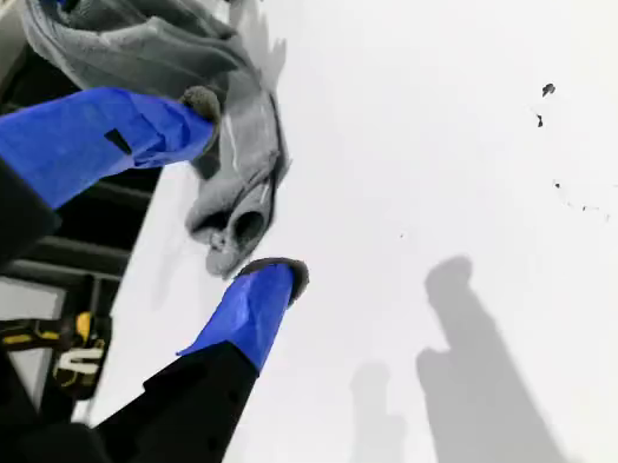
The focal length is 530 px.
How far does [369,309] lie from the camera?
0.622 ft

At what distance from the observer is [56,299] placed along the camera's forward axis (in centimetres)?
184.3

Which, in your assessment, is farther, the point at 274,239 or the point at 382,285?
the point at 274,239

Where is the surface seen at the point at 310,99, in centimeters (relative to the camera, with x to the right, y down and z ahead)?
(0.1, -7.2, 28.9)

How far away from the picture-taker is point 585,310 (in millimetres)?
116

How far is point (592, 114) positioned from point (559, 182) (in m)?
0.017

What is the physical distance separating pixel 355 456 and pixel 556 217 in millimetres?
102

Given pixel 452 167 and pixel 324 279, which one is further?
pixel 324 279

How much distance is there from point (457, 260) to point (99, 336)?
70.4cm

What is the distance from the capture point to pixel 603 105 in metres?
0.123

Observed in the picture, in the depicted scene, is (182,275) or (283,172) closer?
(283,172)

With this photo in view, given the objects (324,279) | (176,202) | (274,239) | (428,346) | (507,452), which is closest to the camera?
(507,452)

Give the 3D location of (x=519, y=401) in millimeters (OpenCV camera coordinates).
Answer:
(50, 40, 126)

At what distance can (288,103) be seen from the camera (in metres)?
0.320

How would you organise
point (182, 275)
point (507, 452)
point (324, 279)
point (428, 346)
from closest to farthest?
point (507, 452) < point (428, 346) < point (324, 279) < point (182, 275)

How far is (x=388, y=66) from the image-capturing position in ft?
0.712

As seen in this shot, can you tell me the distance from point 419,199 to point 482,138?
0.031 m

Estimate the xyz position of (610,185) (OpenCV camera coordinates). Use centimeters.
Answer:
(6.7, -1.0, 11.7)

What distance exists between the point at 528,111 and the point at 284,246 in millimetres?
154

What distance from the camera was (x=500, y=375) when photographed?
0.132 metres

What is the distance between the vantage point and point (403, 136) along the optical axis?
196 millimetres

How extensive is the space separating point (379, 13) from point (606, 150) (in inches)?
5.69

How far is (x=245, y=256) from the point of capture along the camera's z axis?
0.320 meters
